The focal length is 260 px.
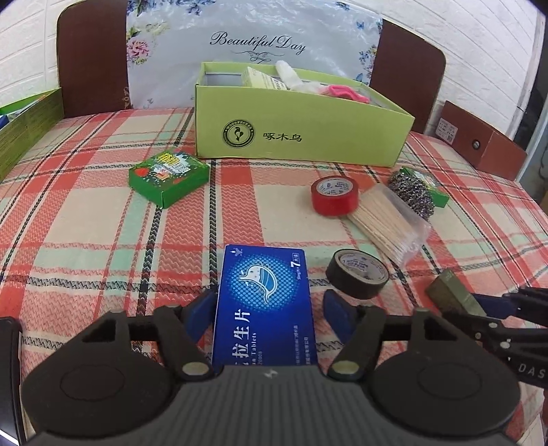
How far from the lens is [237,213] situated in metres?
0.222

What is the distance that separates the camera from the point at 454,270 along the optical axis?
20.9 centimetres

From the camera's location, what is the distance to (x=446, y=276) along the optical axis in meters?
0.171

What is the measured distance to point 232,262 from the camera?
15.4 cm

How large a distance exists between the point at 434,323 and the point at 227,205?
0.190 metres

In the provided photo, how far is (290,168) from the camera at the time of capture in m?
0.285

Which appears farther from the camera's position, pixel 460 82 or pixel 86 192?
pixel 460 82

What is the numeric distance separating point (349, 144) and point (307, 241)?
159 millimetres

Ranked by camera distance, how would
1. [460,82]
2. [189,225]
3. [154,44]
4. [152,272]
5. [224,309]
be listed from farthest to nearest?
[460,82] > [154,44] > [189,225] > [152,272] > [224,309]

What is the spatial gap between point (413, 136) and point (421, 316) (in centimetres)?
52.3

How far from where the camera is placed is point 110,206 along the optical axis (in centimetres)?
20.3

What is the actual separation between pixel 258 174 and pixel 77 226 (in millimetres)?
191

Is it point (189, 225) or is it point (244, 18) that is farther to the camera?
point (244, 18)

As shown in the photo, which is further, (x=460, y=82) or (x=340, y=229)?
(x=460, y=82)

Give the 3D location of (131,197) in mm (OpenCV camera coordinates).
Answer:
(-133, -34, 216)

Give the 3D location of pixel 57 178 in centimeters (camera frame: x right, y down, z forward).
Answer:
(-25.2, -6.3, 21.7)

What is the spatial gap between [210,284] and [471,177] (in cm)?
53.6

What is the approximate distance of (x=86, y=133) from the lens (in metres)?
0.300

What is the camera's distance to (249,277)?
5.76 inches

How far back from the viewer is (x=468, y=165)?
440 millimetres

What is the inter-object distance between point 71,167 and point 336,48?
1.570ft

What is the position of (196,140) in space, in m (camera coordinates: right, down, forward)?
(-0.080, -0.099, 0.255)

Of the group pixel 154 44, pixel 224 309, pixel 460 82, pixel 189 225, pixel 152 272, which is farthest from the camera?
pixel 460 82
